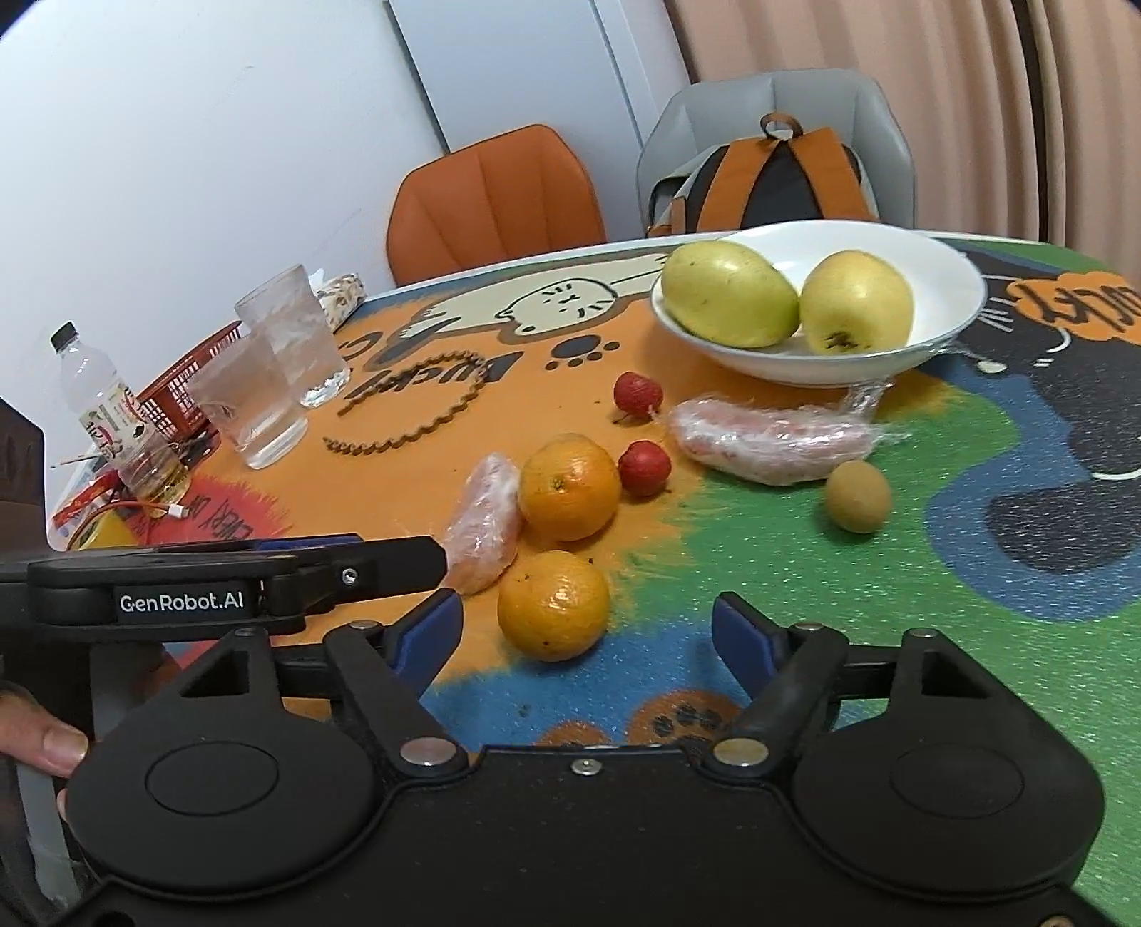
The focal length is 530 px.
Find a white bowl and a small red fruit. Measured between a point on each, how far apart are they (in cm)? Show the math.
White bowl: at (948, 285), depth ≈ 25.2 cm
Small red fruit: at (645, 467), depth ≈ 23.1 cm
Offset in the image plane ≈ 22.2 cm
Depth offset = 25.2 - 23.1 = 2.1 cm
Distance = √(offset in the image plane² + depth offset²) = √(22.2² + 2.1²) = 22.3 cm
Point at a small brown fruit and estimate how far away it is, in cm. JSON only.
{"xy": [858, 495], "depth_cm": 17.9}
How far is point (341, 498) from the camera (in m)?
0.325
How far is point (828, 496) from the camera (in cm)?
19.0
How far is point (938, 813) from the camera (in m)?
0.038
